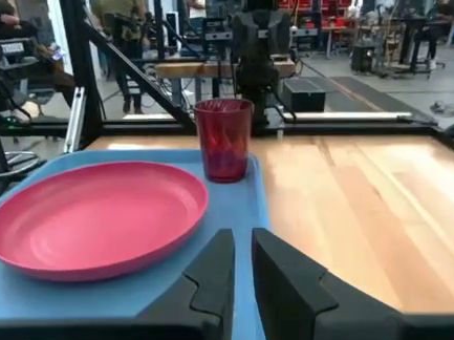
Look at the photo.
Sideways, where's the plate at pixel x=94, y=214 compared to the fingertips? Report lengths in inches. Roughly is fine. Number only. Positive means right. -6
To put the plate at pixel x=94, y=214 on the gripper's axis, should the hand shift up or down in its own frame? down
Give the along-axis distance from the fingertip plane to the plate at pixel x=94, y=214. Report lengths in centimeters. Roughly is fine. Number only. 30
